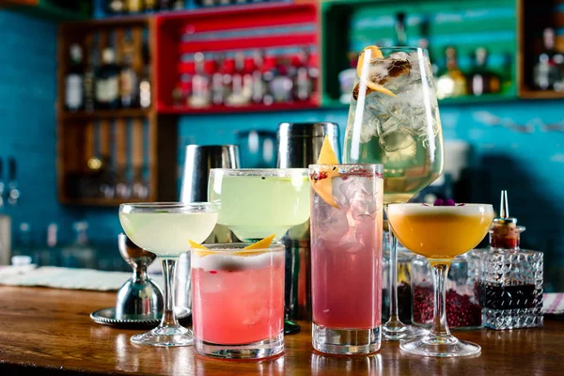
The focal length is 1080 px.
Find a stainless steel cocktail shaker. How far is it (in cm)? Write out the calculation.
Pixel: (298, 237)
Edge pixels: (294, 318), (305, 124)
Size in pixels = sqrt((305 - 294)**2 + (318 - 124)**2) = 194 px
True size ~ 18.9 cm
Distance from the camera = focal length * true size / size in pixels = 1080 * 18.9 / 194 = 105.2 cm
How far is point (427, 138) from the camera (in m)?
0.95
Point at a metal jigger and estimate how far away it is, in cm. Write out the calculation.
Pixel: (138, 286)
Edge pixels: (124, 234), (142, 320)
Size in pixels = sqrt((142 - 124)**2 + (320 - 234)**2) = 88 px
True size ~ 8.4 cm
Distance from the camera = focal length * true size / size in pixels = 1080 * 8.4 / 88 = 103.1 cm
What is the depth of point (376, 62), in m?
0.95
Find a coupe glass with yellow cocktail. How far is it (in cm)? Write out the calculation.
Pixel: (440, 251)
Edge pixels: (440, 206), (440, 354)
Size in pixels = 354 - 206 = 148 px
True size ~ 12.2 cm
Distance from the camera = focal length * true size / size in pixels = 1080 * 12.2 / 148 = 89.0 cm
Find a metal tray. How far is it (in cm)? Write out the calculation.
Pixel: (133, 322)
Edge pixels: (90, 318), (191, 317)
Size in pixels = sqrt((191 - 90)**2 + (318 - 317)**2) = 101 px
True size ~ 9.6 cm
Distance from the camera = focal length * true size / size in pixels = 1080 * 9.6 / 101 = 102.7 cm
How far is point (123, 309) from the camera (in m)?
1.03
